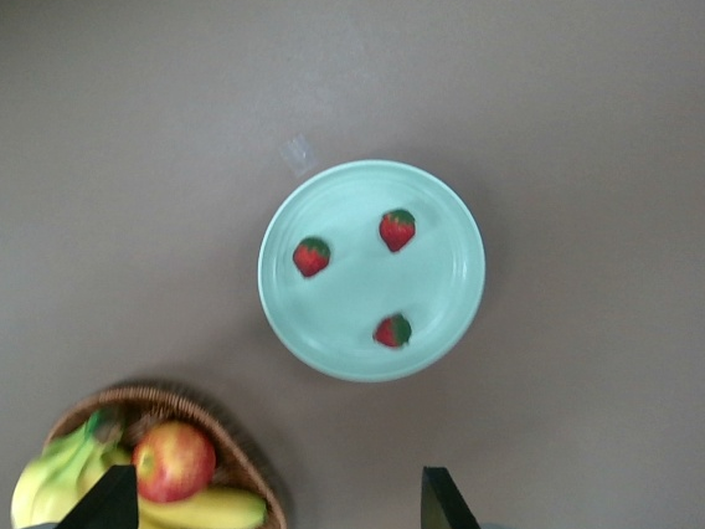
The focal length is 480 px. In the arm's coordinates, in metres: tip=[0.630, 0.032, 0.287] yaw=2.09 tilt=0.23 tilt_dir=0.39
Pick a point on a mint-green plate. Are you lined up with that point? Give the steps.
Mint-green plate: at (325, 314)
Going straight down, the gripper lands at: (308, 270)
Error right in the image ≈ 0.014 m
Error up in the image ≈ -0.047 m
Image right, in the arm's axes = (cos(yaw), sin(yaw)) = (cos(2.09), sin(2.09)) = (-0.496, 0.868)
Image up, in the arm's axes = (-sin(yaw), cos(yaw)) = (-0.868, -0.496)
Move = error right × image right + error up × image up = 0.014 × (-0.496, 0.868) + (-0.047) × (-0.868, -0.496) = (0.034, 0.035) m
Goal = tip + move = (0.630, 0.032) + (0.034, 0.035) = (0.664, 0.067) m
Length of the move = √(0.034² + 0.035²) = 0.049 m
Lined up (within 0.02 m)? 0.049 ≥ 0.02, so no
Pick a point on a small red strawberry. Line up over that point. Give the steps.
Small red strawberry: at (397, 226)
Going straight down, the gripper lands at: (308, 270)
Error right in the image ≈ 0.076 m
Error up in the image ≈ 0.038 m
Image right, in the arm's axes = (cos(yaw), sin(yaw)) = (cos(2.09), sin(2.09)) = (-0.496, 0.868)
Image up, in the arm's axes = (-sin(yaw), cos(yaw)) = (-0.868, -0.496)
Move = error right × image right + error up × image up = 0.076 × (-0.496, 0.868) + 0.038 × (-0.868, -0.496) = (-0.071, 0.047) m
Goal = tip + move = (0.630, 0.032) + (-0.071, 0.047) = (0.559, 0.079) m
Length of the move = √((-0.071)² + 0.047²) = 0.085 m
Already lined up (within 0.02 m)? 0.085 ≥ 0.02, so no
